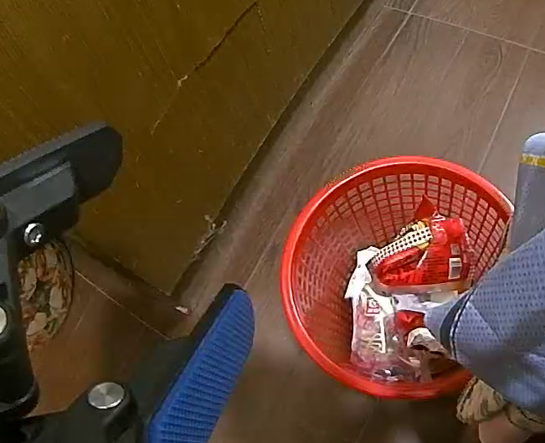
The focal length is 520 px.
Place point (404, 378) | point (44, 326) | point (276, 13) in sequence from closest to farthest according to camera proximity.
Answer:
point (404, 378)
point (276, 13)
point (44, 326)

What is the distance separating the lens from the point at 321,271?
0.504 m

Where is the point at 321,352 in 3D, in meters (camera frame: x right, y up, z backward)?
(0.036, -0.105, -0.406)

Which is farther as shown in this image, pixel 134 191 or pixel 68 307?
pixel 68 307

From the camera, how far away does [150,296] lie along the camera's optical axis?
26.85 inches

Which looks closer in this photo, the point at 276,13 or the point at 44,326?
the point at 276,13

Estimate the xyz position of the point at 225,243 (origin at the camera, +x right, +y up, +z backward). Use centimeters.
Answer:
(-6.3, -2.9, -68.2)

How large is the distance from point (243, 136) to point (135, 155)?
0.550 ft

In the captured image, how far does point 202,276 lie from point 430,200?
0.325 m

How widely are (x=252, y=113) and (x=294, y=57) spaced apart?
9.1 cm

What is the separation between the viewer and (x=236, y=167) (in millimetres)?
578

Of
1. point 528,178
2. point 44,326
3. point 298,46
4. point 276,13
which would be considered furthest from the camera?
point 44,326

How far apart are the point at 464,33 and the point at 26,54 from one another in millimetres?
639

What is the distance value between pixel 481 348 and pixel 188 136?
1.200 ft

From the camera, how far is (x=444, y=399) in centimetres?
52.9

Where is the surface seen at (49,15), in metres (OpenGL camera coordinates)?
(-0.156, 0.125, -0.301)

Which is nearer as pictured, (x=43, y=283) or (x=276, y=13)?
(x=276, y=13)

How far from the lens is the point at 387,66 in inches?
28.48

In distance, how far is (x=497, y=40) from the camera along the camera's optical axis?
2.258 feet

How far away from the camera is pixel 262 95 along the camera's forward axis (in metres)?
0.564

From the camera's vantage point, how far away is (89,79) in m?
0.355

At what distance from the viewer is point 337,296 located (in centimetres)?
52.8

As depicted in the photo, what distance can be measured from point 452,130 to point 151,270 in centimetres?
42.6
